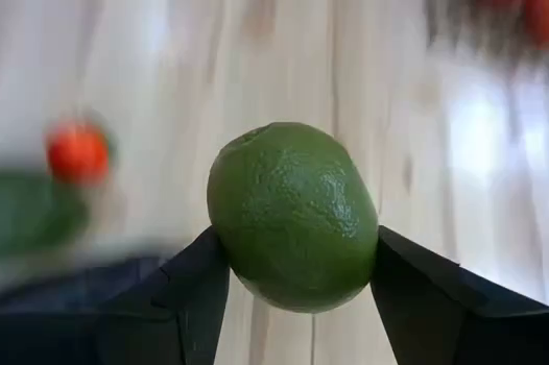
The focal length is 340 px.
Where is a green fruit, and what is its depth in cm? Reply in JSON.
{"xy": [292, 214], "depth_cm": 8.1}
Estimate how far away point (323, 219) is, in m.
0.082
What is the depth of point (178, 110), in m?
0.238
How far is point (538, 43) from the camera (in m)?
0.385
